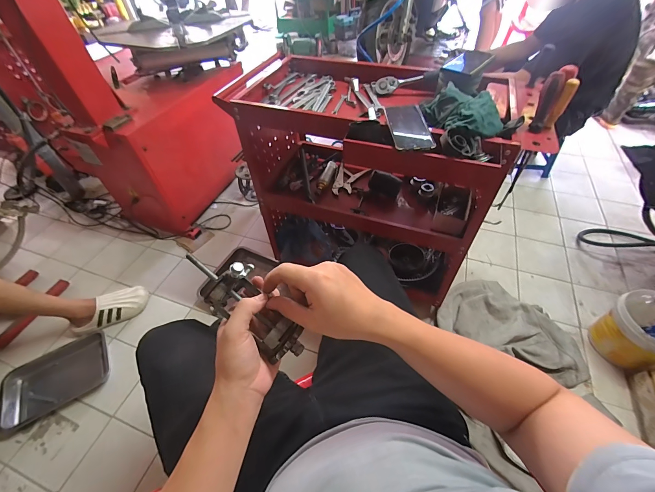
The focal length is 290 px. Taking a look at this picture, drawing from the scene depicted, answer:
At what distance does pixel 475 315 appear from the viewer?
1.023m

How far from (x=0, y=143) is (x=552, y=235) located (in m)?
2.889

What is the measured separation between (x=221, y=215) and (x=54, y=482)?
1059 mm

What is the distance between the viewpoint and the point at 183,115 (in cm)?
128.2

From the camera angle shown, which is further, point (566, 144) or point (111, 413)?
point (566, 144)

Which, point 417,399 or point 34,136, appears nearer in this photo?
point 417,399

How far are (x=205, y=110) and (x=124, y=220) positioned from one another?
26.43 inches

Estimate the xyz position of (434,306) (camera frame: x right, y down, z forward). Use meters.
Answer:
(0.386, 0.219, 1.047)

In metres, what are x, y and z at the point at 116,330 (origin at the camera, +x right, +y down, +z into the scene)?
(-0.775, 0.311, 1.066)

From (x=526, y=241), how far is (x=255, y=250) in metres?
1.152

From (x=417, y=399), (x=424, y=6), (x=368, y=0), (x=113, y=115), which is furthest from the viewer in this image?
(x=424, y=6)

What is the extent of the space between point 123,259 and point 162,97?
726mm

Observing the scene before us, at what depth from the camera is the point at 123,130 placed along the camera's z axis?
3.271 feet

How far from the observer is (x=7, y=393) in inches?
35.75

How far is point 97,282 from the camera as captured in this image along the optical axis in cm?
121.6

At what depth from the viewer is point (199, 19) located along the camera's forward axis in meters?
1.166

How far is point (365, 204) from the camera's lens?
958 millimetres

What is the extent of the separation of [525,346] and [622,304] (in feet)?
0.939

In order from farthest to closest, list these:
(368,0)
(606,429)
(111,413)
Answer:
1. (368,0)
2. (111,413)
3. (606,429)

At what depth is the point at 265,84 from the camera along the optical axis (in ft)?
2.658

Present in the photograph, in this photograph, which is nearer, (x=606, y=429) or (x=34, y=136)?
(x=606, y=429)

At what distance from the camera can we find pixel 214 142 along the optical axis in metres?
1.407

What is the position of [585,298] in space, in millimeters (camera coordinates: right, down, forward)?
(943, 193, 1062)
